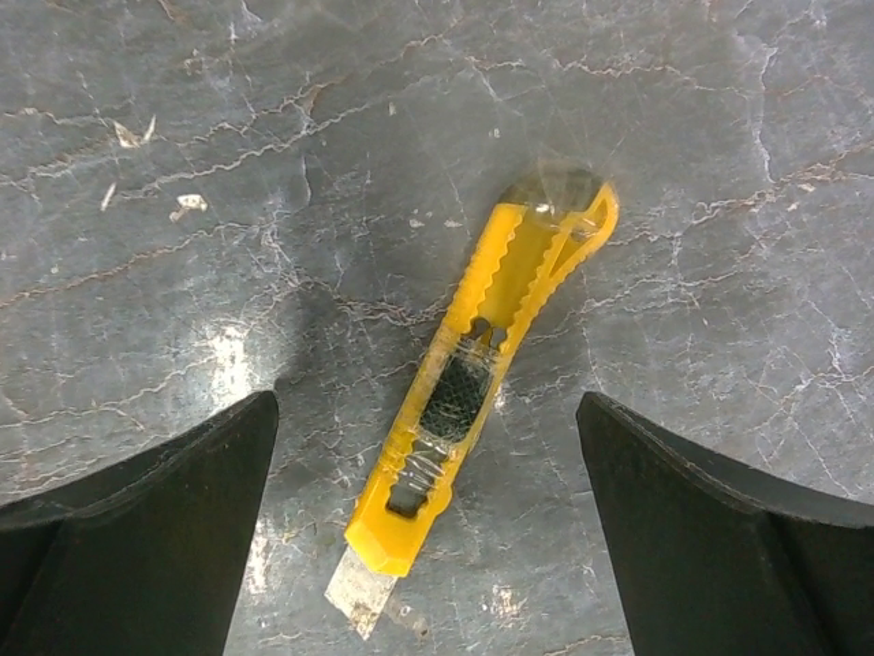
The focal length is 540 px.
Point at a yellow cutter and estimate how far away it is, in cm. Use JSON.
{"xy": [556, 215], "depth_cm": 14.8}
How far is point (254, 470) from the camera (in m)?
0.132
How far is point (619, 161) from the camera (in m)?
0.158
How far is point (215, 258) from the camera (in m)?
0.153
